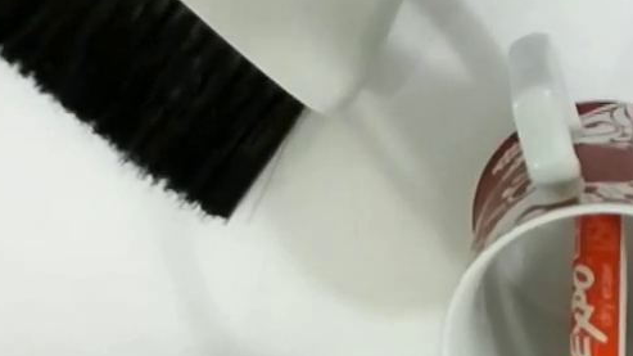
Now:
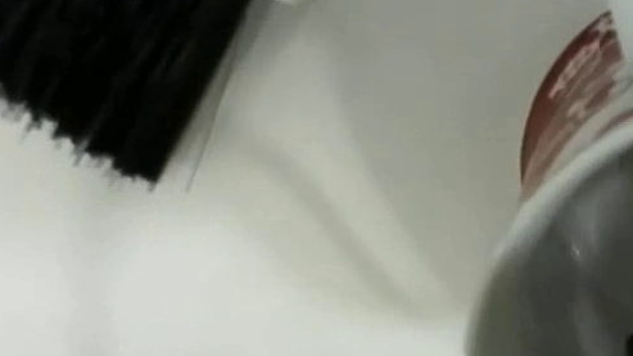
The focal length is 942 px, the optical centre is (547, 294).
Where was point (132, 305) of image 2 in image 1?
[200, 298]
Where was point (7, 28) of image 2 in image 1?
[147, 123]
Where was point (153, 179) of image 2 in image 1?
[226, 217]
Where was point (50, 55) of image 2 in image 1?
[172, 138]
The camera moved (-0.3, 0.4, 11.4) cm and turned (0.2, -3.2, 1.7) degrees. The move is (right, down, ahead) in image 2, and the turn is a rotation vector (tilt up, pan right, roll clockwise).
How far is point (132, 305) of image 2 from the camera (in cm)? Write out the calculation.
In image 1: (200, 298)
Lens distortion: small
With the camera's turn undone = (200, 298) rotated by (-0.2, 3.2, -1.7) degrees = (259, 311)
Disparity in x = 259 − 132 = 127 px
Pixels from centre = 259 − 547 = -288 px
Depth = (focal length × move right − pixels from centre × move ahead) / disparity = (942 × (-0.3) − (-288) × 11.4) / 127 = (-282.6 − (-3283.2)) / 127 = 3000.6 / 127 = 23.6 cm
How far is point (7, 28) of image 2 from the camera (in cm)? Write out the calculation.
In image 1: (147, 123)
Lens distortion: small
With the camera's turn undone = (147, 123) rotated by (-0.2, 3.2, -1.7) degrees = (203, 141)
Disparity in x = 203 − 7 = 196 px
Pixels from centre = 203 − 547 = -344 px
Depth = (focal length × move right − pixels from centre × move ahead) / disparity = (942 × (-0.3) − (-344) × 11.4) / 196 = (-282.6 − (-3921.6)) / 196 = 3639 / 196 = 18.6 cm
